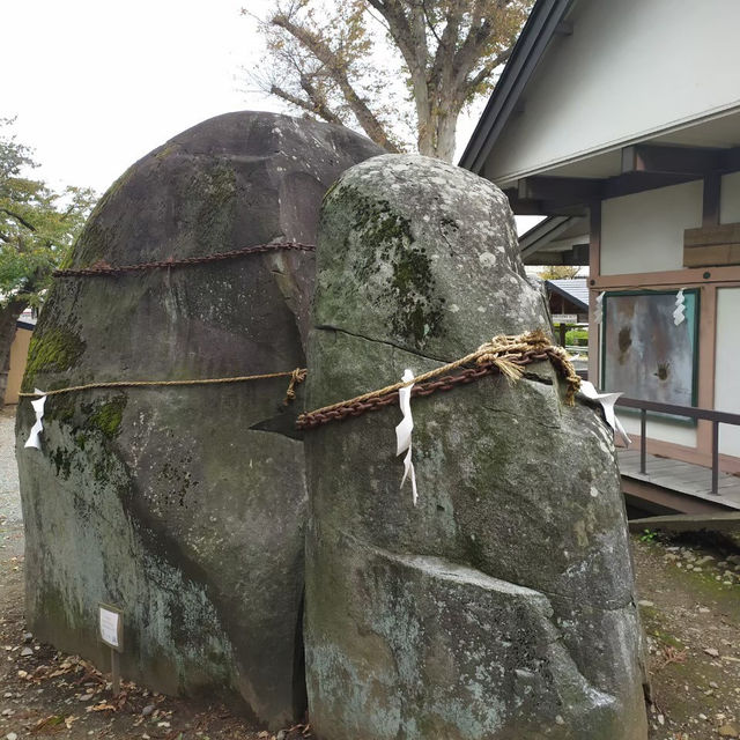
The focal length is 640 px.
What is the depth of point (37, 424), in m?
3.832
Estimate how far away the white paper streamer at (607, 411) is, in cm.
257.4
